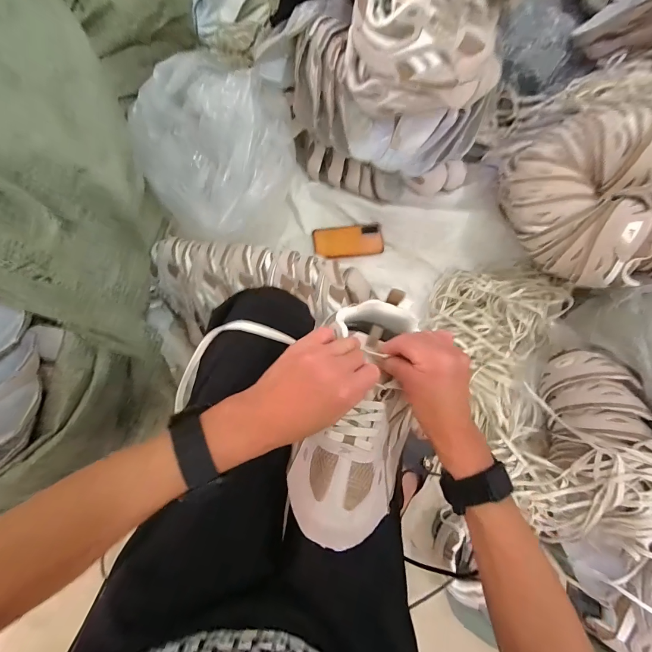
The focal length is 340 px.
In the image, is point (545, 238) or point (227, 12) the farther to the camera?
point (227, 12)

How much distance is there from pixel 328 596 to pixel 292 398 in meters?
0.222

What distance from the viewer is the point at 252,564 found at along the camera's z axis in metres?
0.336

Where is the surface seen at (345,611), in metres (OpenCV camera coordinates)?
(0.019, 0.274, 0.327)

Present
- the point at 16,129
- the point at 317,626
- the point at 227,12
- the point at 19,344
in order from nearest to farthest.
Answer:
the point at 317,626, the point at 16,129, the point at 19,344, the point at 227,12

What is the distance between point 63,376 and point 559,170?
34.90 inches

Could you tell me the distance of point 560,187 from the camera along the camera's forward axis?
0.638 m

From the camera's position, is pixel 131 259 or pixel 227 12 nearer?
pixel 131 259

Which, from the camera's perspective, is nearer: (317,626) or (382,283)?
(317,626)

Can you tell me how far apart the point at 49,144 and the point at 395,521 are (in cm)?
59.9

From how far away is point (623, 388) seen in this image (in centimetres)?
58.8

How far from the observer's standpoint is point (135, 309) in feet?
1.789

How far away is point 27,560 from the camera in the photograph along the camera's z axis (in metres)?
0.185

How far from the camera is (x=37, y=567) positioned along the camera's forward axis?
19.0cm

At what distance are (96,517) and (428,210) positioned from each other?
82.8 cm

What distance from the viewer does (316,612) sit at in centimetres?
32.7

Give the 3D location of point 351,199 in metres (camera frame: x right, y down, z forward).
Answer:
(0.064, -0.312, 0.840)

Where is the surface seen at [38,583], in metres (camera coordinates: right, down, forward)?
(-0.163, 0.147, 0.194)

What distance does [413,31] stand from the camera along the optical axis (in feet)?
1.600

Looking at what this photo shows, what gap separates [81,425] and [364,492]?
1.345 ft

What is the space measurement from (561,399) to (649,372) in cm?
13.8

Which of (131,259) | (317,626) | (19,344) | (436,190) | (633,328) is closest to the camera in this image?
(317,626)

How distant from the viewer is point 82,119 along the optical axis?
437 mm
